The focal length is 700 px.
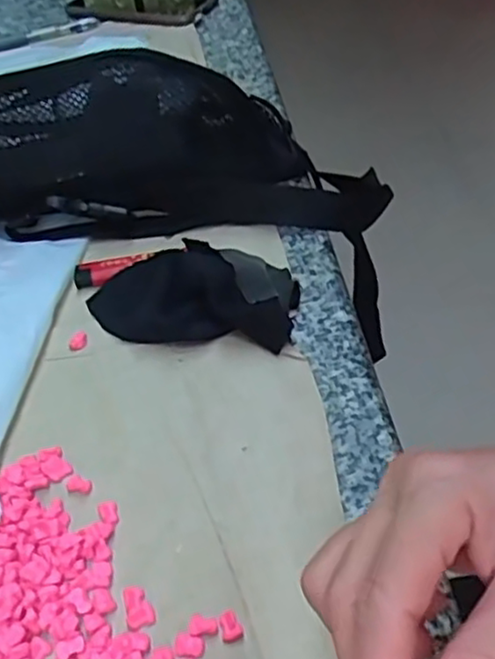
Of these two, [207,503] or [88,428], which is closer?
[207,503]

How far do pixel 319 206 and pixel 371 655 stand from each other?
34.6cm

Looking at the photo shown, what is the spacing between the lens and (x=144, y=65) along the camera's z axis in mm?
492

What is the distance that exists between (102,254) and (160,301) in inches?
4.14

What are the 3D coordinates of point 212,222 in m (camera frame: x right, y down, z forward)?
(-0.024, -0.074, 0.492)

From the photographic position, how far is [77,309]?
17.45 inches

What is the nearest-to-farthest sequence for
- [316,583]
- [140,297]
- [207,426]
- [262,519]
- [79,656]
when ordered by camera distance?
[316,583]
[79,656]
[262,519]
[207,426]
[140,297]

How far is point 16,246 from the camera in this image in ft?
1.59

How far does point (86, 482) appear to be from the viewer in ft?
1.13

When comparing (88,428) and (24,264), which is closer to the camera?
(88,428)

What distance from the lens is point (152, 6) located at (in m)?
0.85

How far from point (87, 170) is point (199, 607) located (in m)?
0.34

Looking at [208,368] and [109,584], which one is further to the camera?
[208,368]

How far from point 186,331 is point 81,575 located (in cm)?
15.4

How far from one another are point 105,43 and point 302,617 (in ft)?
2.29

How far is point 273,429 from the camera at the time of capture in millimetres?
360

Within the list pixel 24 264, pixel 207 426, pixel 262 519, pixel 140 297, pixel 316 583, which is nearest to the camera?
pixel 316 583

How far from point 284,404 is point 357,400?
3.9cm

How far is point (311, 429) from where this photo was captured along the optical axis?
14.11 inches

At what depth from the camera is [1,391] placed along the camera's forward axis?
1.228 ft

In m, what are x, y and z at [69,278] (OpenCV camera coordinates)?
(-0.117, -0.033, 0.463)

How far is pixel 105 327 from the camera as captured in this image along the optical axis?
1.404 ft

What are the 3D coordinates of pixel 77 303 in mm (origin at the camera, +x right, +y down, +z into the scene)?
(-108, -16, 448)
